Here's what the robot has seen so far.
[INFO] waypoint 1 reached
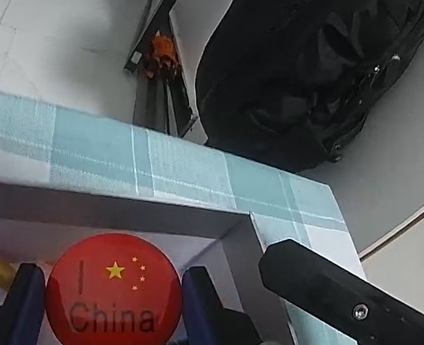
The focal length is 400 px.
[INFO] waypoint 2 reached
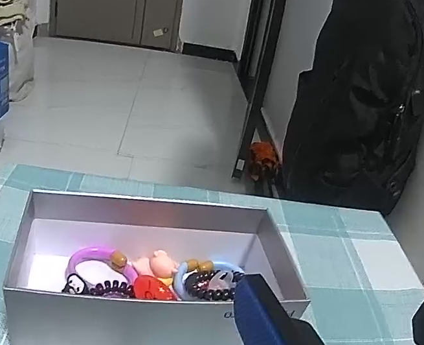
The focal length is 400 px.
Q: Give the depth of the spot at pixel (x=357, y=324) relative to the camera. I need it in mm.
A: 305 millimeters
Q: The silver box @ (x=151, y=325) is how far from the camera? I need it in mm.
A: 213 millimeters
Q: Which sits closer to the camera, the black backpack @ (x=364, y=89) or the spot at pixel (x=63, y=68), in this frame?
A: the black backpack @ (x=364, y=89)
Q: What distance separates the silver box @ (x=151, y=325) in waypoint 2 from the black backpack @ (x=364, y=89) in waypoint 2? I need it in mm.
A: 457 millimeters
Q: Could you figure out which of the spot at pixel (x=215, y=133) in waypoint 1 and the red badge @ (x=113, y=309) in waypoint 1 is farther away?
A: the spot at pixel (x=215, y=133) in waypoint 1
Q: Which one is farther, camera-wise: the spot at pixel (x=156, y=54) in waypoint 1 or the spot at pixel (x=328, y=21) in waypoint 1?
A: the spot at pixel (x=156, y=54) in waypoint 1
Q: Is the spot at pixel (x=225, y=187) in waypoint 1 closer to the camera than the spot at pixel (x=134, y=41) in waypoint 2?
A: yes
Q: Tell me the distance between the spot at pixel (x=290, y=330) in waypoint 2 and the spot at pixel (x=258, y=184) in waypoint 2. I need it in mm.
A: 1163 millimeters
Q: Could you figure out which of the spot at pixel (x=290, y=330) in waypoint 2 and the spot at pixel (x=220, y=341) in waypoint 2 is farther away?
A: the spot at pixel (x=220, y=341) in waypoint 2
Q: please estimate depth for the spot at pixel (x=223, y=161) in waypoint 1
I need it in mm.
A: 326 millimeters
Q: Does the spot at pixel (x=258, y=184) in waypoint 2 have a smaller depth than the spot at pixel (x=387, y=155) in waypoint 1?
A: no
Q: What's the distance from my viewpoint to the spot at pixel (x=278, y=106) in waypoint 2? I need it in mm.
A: 1439 millimeters
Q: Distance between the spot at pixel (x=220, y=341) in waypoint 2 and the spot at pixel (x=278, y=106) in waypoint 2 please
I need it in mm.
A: 1275 millimeters
